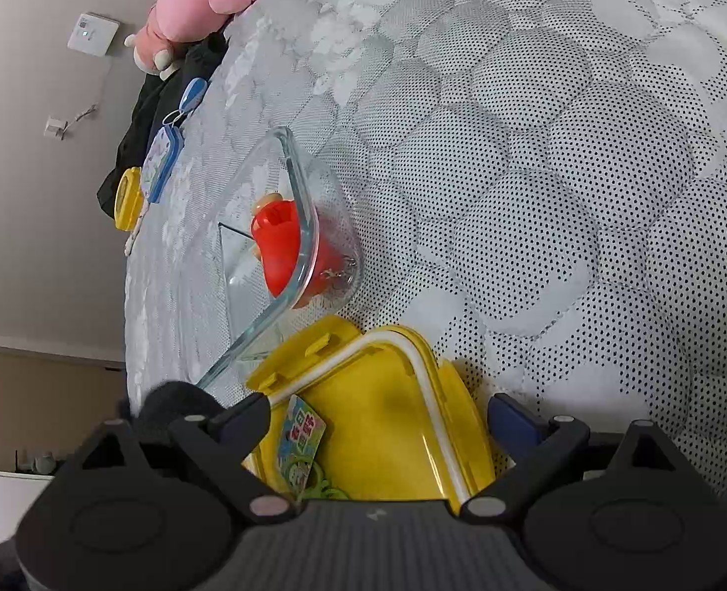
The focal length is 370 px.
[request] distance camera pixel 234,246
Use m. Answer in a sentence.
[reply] Pixel 234,246 sits 0.358 m from the camera.
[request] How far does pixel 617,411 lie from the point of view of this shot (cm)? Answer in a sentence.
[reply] Measured from the camera, pixel 617,411 is 11.5 cm away.
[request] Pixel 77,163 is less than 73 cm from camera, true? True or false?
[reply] False
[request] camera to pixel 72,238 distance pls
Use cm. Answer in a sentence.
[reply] Pixel 72,238 lies at roughly 131.5 cm from the camera.
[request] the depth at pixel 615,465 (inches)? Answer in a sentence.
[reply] The estimated depth of pixel 615,465 from the camera is 2.4 in.
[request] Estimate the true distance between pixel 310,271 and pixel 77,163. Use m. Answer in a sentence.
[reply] Taking depth into account, pixel 310,271 and pixel 77,163 are 1.509 m apart.
